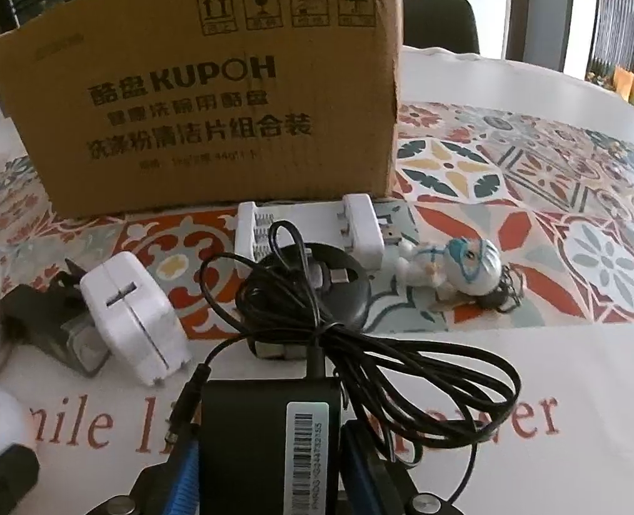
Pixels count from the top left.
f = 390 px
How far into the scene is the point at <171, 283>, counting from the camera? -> about 0.194 metres
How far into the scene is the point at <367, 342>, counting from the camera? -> about 0.124 metres
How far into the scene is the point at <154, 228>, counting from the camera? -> about 0.229 metres
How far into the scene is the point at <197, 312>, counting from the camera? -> about 0.179 metres
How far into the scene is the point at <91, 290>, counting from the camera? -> about 0.133 metres
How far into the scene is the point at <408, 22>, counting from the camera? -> about 0.711 metres
